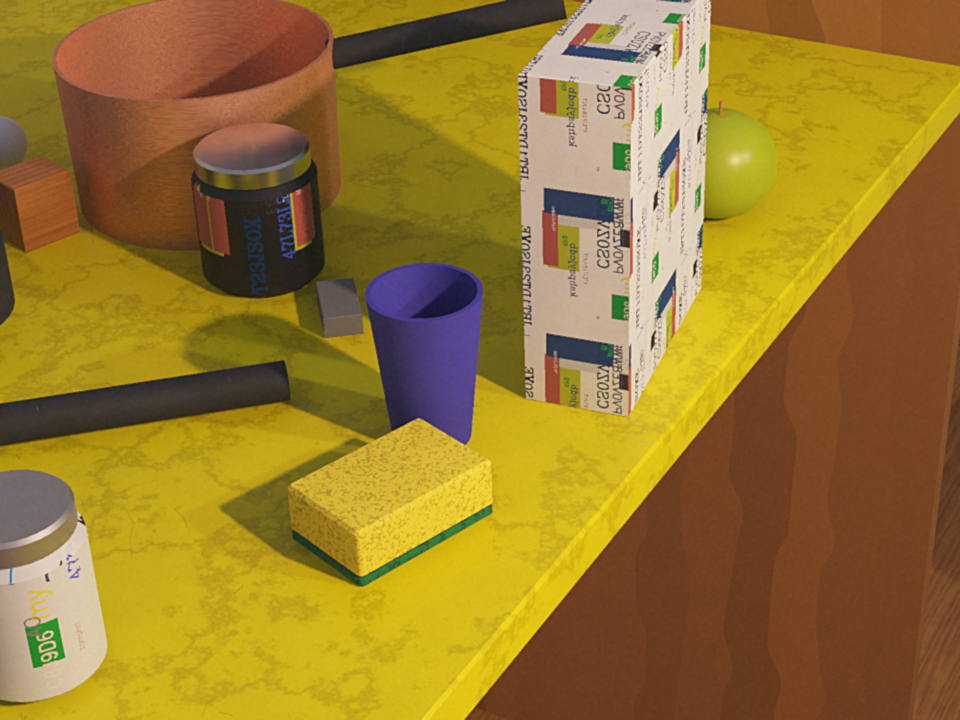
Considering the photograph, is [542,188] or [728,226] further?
[728,226]

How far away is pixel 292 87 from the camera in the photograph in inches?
49.36

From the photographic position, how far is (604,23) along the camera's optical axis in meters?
1.054

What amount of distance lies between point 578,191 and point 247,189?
0.851 ft

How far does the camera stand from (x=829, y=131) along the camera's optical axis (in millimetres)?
1416

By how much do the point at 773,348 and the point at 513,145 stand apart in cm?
44.6

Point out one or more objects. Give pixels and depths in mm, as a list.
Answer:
- cup [428,347]: 1010 mm
- box [611,196]: 1013 mm

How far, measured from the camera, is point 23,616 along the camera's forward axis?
857 millimetres

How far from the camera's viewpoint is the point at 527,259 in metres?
1.055

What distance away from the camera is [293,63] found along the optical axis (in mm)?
1393

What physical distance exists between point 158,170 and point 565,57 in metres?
0.361

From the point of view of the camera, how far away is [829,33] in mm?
1560

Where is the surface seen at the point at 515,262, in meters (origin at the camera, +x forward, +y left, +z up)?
(1.254, -0.024, 0.067)

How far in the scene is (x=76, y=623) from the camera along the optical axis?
0.877 m

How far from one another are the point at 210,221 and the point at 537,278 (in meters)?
0.255

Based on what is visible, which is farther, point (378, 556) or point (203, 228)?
point (203, 228)

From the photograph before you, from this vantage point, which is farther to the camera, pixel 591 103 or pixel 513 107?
pixel 513 107

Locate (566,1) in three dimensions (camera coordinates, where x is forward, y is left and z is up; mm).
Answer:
(1672, -79, 328)
